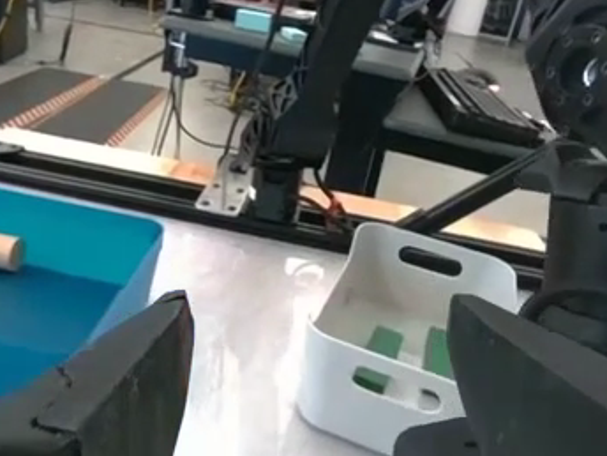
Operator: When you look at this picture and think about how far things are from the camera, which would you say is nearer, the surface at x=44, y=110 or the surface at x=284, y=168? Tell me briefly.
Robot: The surface at x=284, y=168.
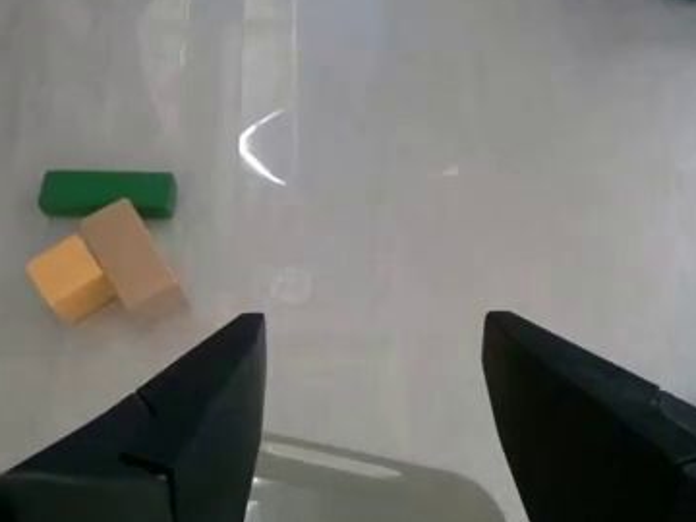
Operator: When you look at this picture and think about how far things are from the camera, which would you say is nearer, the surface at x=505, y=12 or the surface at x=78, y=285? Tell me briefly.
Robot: The surface at x=78, y=285.
